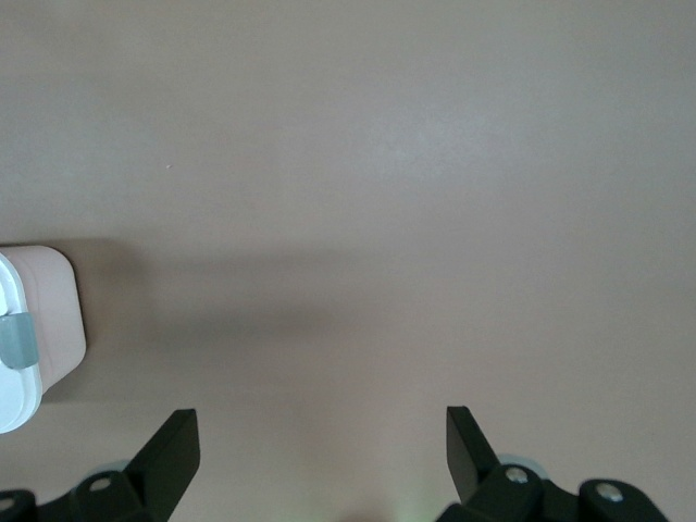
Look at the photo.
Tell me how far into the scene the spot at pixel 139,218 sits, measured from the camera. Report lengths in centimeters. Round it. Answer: 61 cm
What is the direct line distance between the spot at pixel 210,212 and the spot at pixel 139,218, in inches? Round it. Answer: 4 in
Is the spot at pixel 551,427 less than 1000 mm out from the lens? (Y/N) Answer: Y
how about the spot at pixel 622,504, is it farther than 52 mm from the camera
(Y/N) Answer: Y
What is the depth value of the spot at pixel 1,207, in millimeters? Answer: 613 mm
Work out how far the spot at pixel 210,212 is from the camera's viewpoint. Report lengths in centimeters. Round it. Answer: 60 cm
